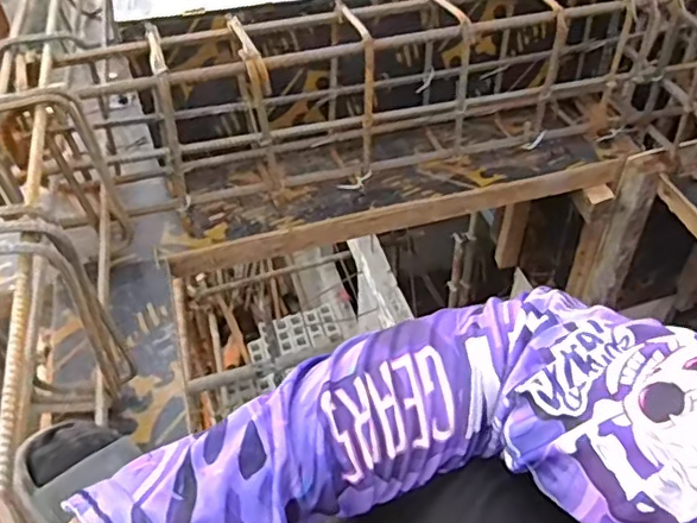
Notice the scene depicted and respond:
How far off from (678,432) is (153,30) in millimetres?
923

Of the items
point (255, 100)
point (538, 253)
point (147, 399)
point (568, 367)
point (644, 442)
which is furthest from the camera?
point (538, 253)

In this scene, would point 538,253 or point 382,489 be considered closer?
point 382,489

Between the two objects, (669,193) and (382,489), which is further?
(669,193)

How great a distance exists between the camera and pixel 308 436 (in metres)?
0.275

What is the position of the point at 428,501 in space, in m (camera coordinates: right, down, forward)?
(0.037, 0.112, 0.309)

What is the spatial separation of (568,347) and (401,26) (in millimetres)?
928

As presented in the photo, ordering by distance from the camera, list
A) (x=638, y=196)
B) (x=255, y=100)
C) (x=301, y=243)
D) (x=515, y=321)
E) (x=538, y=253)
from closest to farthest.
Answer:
(x=515, y=321) → (x=255, y=100) → (x=301, y=243) → (x=638, y=196) → (x=538, y=253)

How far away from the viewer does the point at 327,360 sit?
309 mm

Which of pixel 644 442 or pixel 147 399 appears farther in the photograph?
pixel 147 399

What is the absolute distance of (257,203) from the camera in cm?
109.3

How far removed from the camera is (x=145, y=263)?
1024mm

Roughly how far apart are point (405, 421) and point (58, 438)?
469 mm

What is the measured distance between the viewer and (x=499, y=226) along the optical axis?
179.5 centimetres

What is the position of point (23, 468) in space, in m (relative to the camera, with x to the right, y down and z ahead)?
(-0.292, 0.187, 0.619)

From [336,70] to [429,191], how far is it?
0.252 meters

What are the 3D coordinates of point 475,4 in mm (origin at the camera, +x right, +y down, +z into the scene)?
(215, -435, 1107)

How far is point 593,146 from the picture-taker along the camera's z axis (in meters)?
1.196

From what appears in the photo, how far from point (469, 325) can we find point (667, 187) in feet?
3.179

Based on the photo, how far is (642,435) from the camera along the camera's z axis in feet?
0.734

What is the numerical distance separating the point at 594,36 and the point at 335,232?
61.4 centimetres

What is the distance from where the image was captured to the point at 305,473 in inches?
10.49

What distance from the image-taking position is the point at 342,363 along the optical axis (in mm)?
306
